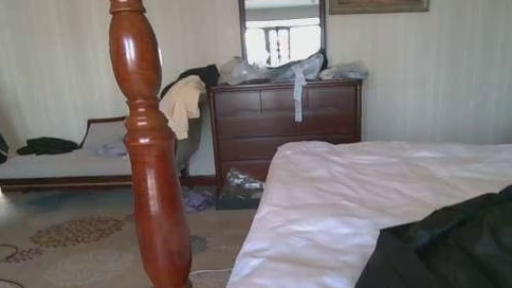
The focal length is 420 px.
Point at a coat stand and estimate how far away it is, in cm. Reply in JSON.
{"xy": [146, 138], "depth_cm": 71.1}
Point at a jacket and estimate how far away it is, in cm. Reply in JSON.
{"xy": [507, 276], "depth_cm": 45.7}
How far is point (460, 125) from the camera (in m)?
3.68
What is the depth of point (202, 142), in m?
3.81
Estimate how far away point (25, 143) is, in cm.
375.7
